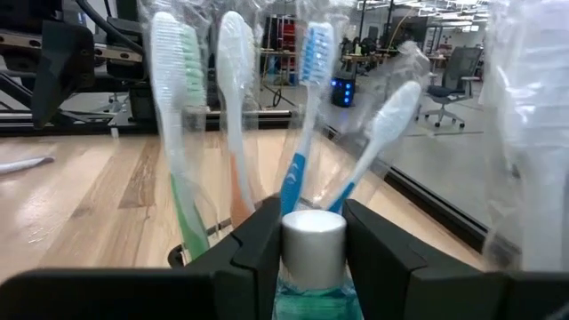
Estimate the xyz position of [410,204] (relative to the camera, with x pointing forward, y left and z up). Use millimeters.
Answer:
(373, -164, -57)

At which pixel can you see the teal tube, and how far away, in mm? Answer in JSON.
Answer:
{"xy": [313, 272], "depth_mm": 88}

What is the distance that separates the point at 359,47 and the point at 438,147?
8.872ft

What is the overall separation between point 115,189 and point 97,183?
3.4 cm

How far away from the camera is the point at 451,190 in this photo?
2364mm

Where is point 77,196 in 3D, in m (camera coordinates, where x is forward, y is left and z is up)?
(0.344, 0.249, -0.043)

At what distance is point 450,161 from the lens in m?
2.97

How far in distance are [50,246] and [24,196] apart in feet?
0.41

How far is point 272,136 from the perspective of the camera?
1.971 feet

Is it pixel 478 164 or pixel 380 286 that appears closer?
pixel 380 286

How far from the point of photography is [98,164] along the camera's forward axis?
16.84 inches

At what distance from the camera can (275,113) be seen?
2.332ft

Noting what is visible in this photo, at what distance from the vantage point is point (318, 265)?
3.46 inches

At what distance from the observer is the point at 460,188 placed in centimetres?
240.1

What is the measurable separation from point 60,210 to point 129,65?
181 millimetres

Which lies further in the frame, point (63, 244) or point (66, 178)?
point (66, 178)

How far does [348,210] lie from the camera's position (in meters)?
0.09

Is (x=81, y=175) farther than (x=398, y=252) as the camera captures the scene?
Yes
